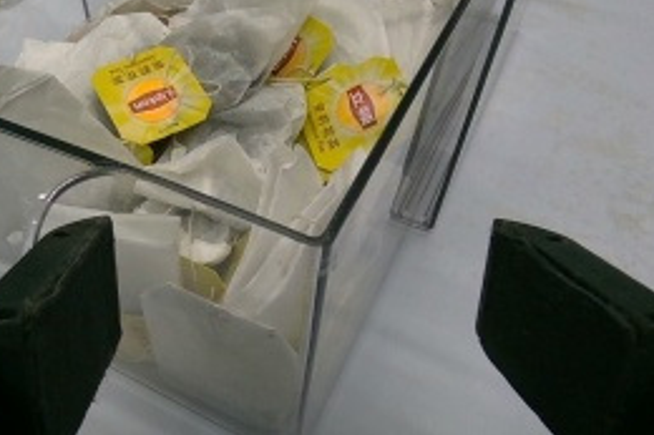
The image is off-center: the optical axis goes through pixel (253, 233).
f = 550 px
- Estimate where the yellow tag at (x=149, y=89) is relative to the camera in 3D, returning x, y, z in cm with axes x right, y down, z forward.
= (-3.0, -4.1, 15.6)
